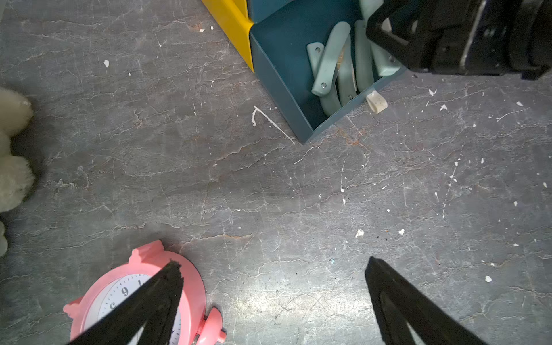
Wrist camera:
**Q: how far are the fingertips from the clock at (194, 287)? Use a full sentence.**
The distance from the fingertips to the clock at (194, 287) is 5.8in.

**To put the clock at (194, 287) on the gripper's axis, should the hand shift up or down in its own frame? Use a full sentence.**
To aim directly at the clock at (194, 287), the end effector must shift, in its own frame, down.

